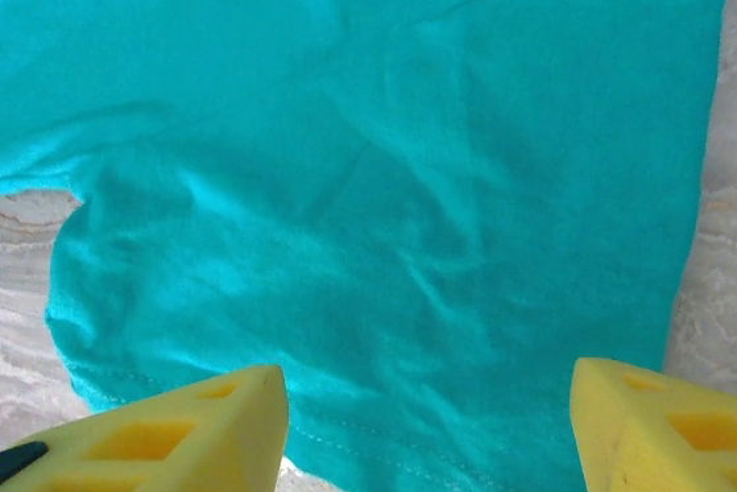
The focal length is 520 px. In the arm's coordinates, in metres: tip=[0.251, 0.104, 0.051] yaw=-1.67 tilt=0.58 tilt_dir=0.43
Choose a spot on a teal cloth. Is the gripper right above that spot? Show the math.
Teal cloth: pixel (396, 139)
Spot straight below the gripper: (472, 343)
Gap right in the picture ≈ -0.018 m
Gap up in the picture ≈ 0.050 m
Picture right, in the arm's axes = (cos(yaw), sin(yaw)) = (cos(-1.67), sin(-1.67)) = (-0.099, -0.995)
Picture up, in the arm's axes = (-sin(yaw), cos(yaw)) = (0.995, -0.099)
Move = gap right × picture right + gap up × picture up = -0.018 × (-0.099, -0.995) + 0.050 × (0.995, -0.099) = (0.052, 0.013) m
Goal = tip + move = (0.251, 0.104) + (0.052, 0.013) = (0.303, 0.117) m
Distance to move = √(0.052² + 0.013²) = 0.054 m
Lined up (within 0.02 m)? 0.054 ≥ 0.02, so no
